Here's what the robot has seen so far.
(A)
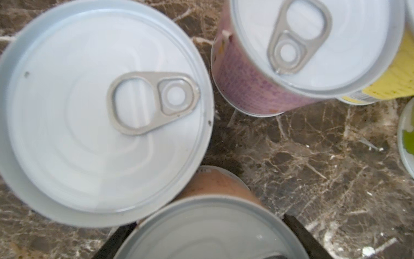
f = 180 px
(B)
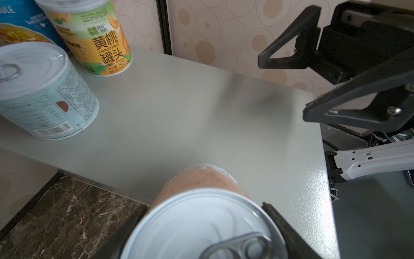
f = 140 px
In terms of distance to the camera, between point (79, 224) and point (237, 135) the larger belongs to point (79, 224).
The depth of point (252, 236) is 2.4 in.
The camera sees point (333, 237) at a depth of 5.4 in.
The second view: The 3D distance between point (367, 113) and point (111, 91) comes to 11.3 in.
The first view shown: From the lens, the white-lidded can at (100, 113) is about 2.6 in away.
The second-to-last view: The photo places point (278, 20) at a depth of 2.8 in.
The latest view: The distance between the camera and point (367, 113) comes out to 4.9 in.
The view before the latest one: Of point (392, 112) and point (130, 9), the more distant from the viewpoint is point (392, 112).
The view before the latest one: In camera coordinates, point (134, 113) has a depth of 2.6 in.
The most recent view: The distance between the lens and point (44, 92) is 5.0 in.
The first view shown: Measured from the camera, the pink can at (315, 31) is 2.9 in away.
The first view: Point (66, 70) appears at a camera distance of 2.6 in.
